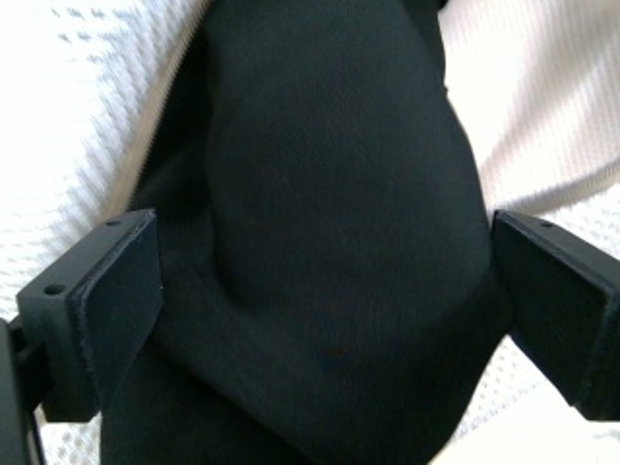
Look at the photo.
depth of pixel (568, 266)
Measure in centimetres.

Maybe 7.4 cm.

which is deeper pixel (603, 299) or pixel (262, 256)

Pixel (262, 256) sits farther back.

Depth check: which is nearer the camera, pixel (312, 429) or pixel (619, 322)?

Pixel (619, 322) is closest.

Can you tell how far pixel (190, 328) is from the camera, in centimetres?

That's 10.7 cm.

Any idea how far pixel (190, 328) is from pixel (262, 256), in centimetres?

2.7 cm

